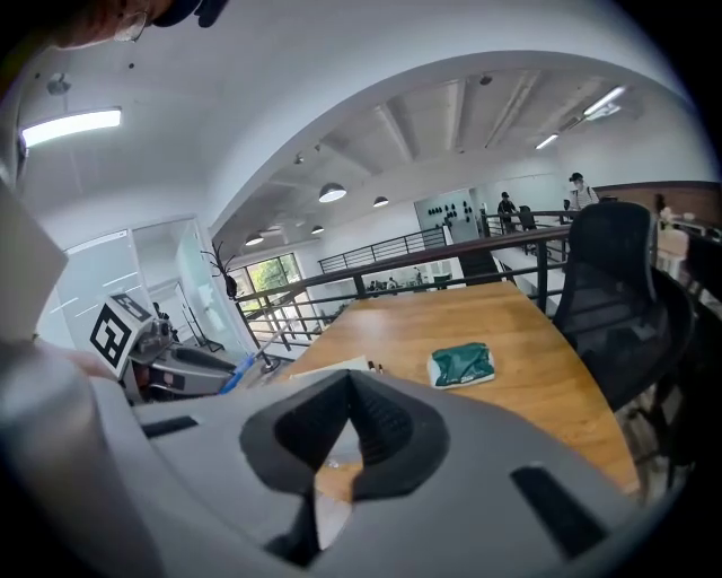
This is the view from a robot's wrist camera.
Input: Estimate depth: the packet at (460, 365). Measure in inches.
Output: around 13.8 in
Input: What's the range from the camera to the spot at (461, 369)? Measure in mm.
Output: around 344 mm
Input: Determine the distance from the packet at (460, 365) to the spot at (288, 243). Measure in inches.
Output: around 223.9 in
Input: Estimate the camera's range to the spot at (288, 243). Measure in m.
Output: around 5.231 m
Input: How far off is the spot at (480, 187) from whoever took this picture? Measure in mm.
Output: around 4295 mm
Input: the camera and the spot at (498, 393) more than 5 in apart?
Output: yes
